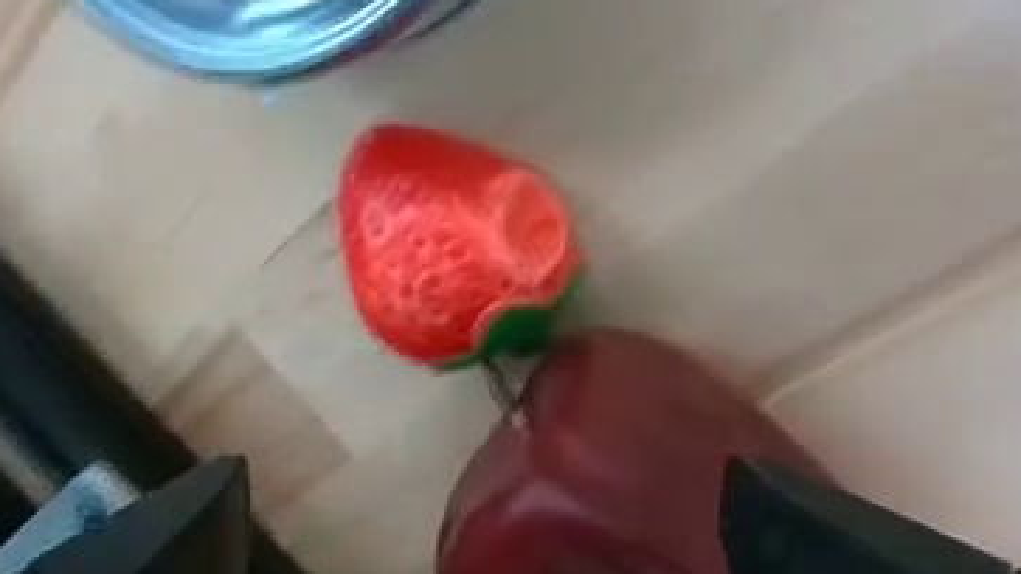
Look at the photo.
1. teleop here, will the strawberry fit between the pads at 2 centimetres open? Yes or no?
no
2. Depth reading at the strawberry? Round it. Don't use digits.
fifteen centimetres
